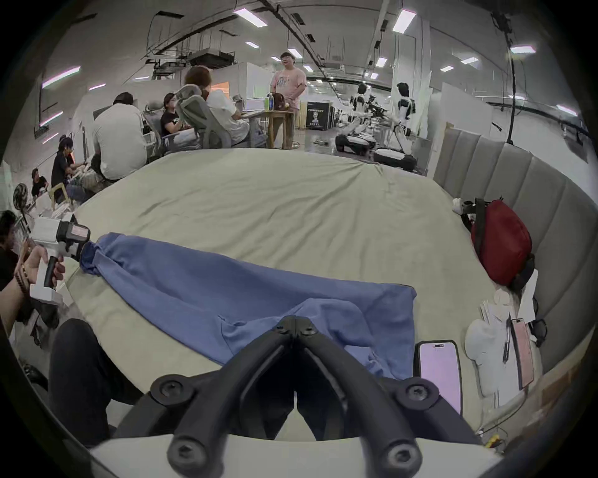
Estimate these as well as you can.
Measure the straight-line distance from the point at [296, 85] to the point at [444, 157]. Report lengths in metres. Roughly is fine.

2.19 metres

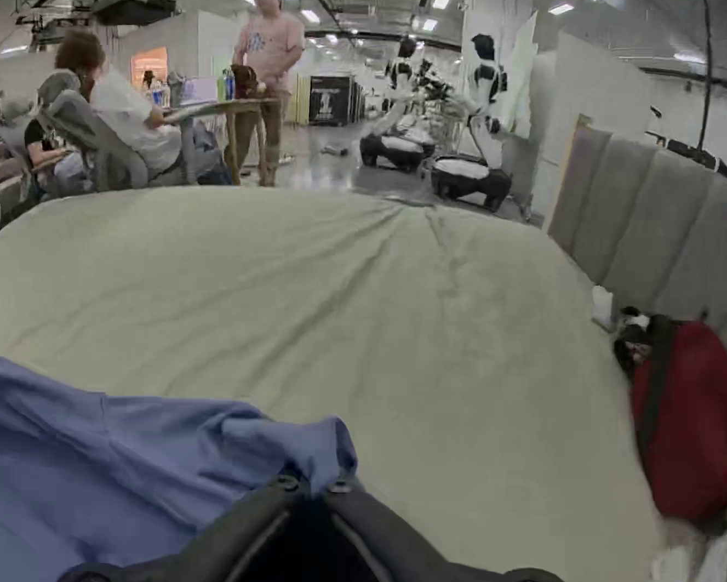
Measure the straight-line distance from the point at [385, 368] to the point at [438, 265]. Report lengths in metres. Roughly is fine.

0.28 metres

